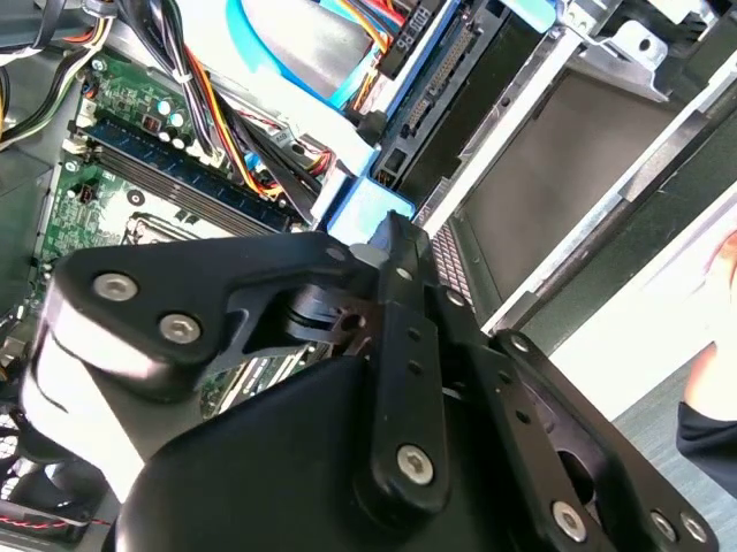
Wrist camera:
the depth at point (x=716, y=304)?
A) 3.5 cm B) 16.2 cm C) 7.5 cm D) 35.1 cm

D) 35.1 cm

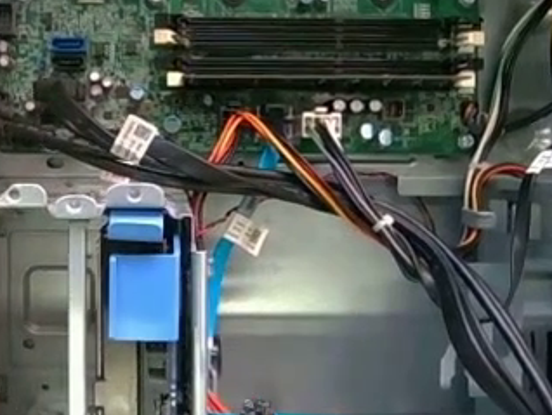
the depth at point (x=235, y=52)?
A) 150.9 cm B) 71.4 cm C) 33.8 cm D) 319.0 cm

C) 33.8 cm

